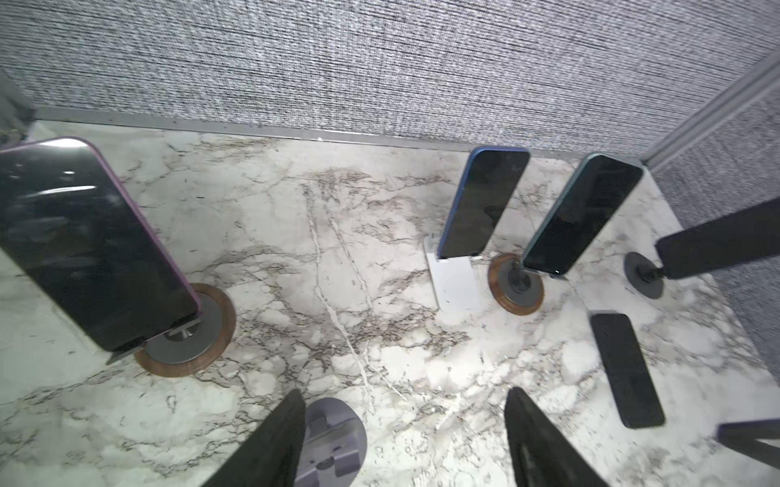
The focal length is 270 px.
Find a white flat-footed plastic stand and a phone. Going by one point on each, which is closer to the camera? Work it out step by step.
White flat-footed plastic stand: at (453, 279), depth ~ 39.3 cm
Phone: at (497, 164), depth ~ 27.9 cm
Depths: 27.9 < 39.3
Closer to the camera: phone
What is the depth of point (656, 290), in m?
0.49
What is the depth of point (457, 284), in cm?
39.2
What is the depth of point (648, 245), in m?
0.54
